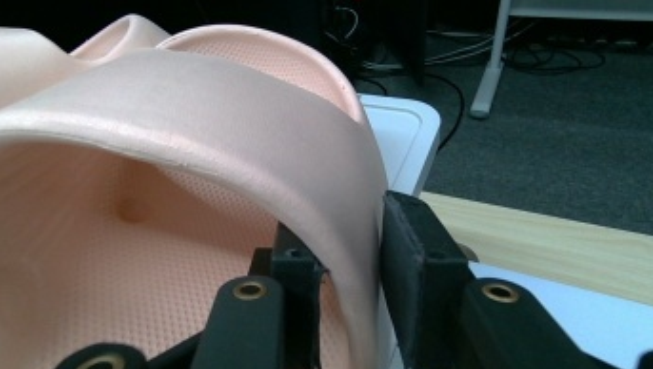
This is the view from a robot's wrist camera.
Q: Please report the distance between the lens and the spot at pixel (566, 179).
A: approximately 132.9 cm
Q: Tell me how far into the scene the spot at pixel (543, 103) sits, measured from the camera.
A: approximately 163.1 cm
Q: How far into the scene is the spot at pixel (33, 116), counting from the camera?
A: approximately 7.3 cm
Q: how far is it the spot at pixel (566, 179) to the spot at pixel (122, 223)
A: approximately 143.3 cm
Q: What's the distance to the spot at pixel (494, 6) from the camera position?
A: approximately 200.1 cm
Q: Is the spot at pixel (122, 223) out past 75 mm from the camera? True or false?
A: true
